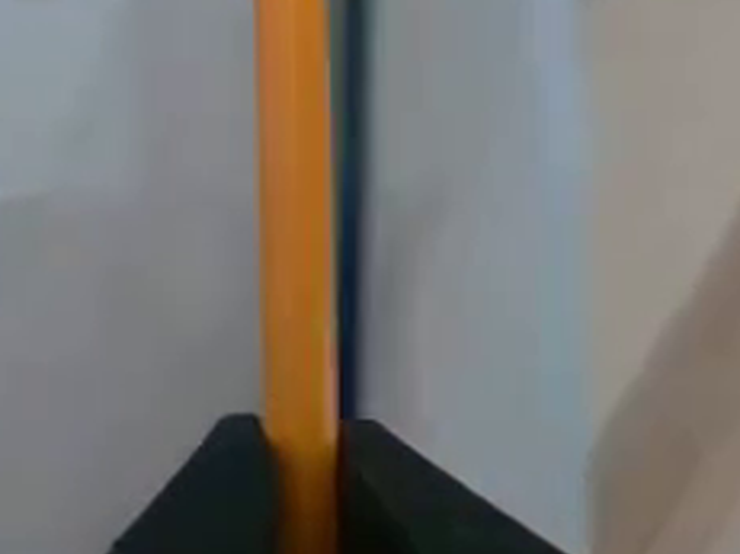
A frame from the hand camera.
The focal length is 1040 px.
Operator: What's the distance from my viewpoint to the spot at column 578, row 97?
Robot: The spot at column 578, row 97 sits 17.4 cm from the camera.
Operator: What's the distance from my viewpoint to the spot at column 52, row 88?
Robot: The spot at column 52, row 88 sits 14.9 cm from the camera.
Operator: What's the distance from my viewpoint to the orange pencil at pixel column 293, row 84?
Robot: The orange pencil at pixel column 293, row 84 sits 9.7 cm from the camera.
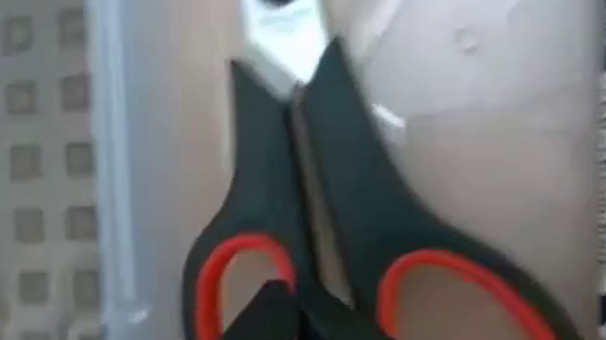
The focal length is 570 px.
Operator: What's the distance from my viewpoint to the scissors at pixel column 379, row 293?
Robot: The scissors at pixel column 379, row 293 sits 11.1 cm from the camera.
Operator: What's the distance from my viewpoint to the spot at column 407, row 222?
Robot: The spot at column 407, row 222 sits 11.3 cm from the camera.
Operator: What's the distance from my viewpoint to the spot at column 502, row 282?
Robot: The spot at column 502, row 282 sits 11.1 cm from the camera.
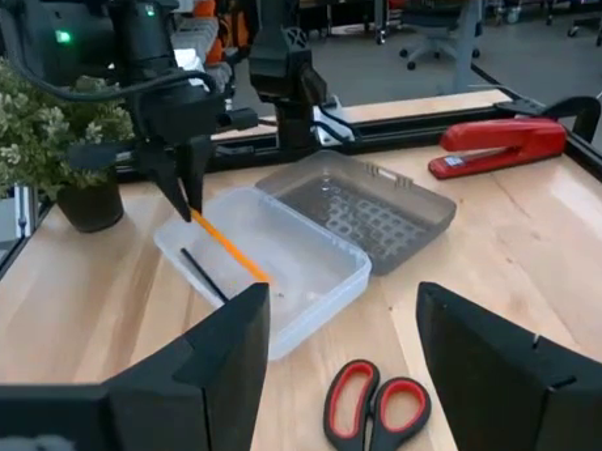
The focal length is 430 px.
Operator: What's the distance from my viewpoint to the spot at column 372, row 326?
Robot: The spot at column 372, row 326 sits 37.4 cm from the camera.
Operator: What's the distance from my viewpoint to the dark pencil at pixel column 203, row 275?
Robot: The dark pencil at pixel column 203, row 275 sits 44.3 cm from the camera.
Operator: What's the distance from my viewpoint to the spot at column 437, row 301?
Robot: The spot at column 437, row 301 sits 9.2 cm from the camera.
